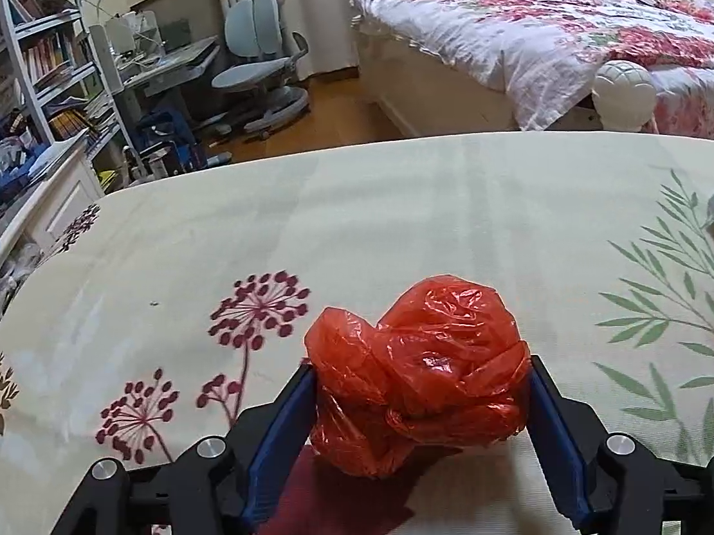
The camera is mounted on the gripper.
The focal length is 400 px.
Let's figure out how wide the red bag located at x=422, y=371 is. In inches, please. Reply in plain English.
=> The width across the red bag located at x=422, y=371 works out to 1.6 inches.
Tell me the actual length of the red bag located at x=422, y=371. In inches, please. Reply in plain English.
=> The object referred to as the red bag located at x=422, y=371 is roughly 2.4 inches long.
